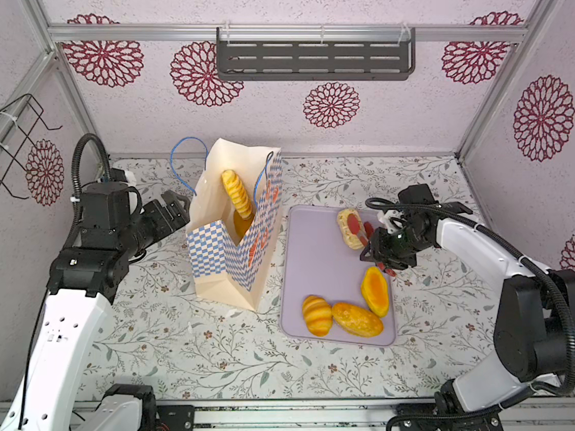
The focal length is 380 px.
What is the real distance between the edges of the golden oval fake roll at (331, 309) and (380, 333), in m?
0.12
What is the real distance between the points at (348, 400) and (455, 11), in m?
0.93
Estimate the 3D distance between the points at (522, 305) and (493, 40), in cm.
80.1
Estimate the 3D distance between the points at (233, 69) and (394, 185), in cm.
58.8
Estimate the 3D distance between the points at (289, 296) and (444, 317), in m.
0.37
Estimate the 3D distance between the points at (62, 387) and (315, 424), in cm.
54.2
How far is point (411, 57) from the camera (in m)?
0.93
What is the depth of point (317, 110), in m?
1.17
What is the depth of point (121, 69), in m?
1.04
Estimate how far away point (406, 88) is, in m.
1.10
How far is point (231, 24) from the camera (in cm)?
94.2
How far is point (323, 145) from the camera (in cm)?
127.8
